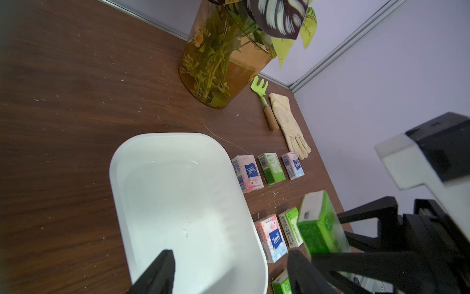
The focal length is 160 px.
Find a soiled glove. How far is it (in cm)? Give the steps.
Pixel: (297, 145)
Endpoints: (275, 93), (304, 158)
Size in the image = √((304 - 275)² + (158 - 93)²) = 71 px
Real size ≈ 24.8 cm
Depth = focal length · real size / size in the image = 160 · 24.8 / 71 = 55.9 cm
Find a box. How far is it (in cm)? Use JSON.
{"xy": [287, 217], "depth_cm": 38.2}
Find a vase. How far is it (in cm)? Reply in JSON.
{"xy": [226, 53], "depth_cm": 30.3}
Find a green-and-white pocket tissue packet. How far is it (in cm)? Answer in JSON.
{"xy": [319, 226], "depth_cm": 15.0}
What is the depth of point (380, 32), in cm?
61.1
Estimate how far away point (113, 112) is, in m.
0.257
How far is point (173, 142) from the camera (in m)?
0.247
